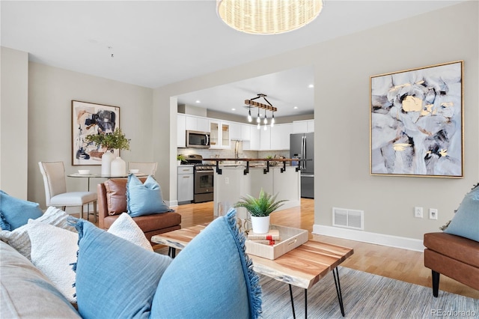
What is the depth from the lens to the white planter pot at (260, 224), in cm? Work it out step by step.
Edge pixels: (251, 224), (269, 224)
Physical size parallel to the image plane ~ 13.3 cm
Apparent size = 269 - 251 = 18 px
Focal length ~ 270 px
Depth = focal length * physical size / apparent size = 270 * 13.3 / 18 = 199.5 cm
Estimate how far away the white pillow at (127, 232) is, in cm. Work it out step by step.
Edge pixels: (107, 230), (153, 251)
Physical size parallel to the image plane ~ 19.2 cm
Apparent size = sqrt((153 - 107)**2 + (251 - 230)**2) = 51 px
Depth = focal length * physical size / apparent size = 270 * 19.2 / 51 = 101.6 cm
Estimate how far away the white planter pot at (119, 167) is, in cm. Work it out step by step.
Edge pixels: (118, 156), (118, 176)
Physical size parallel to the image plane ~ 30.2 cm
Apparent size = 176 - 156 = 20 px
Depth = focal length * physical size / apparent size = 270 * 30.2 / 20 = 407.7 cm
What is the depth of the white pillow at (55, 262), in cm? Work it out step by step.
Edge pixels: (74, 231), (71, 303)
Physical size parallel to the image plane ~ 23.6 cm
Apparent size = sqrt((74 - 71)**2 + (303 - 231)**2) = 72 px
Depth = focal length * physical size / apparent size = 270 * 23.6 / 72 = 88.5 cm
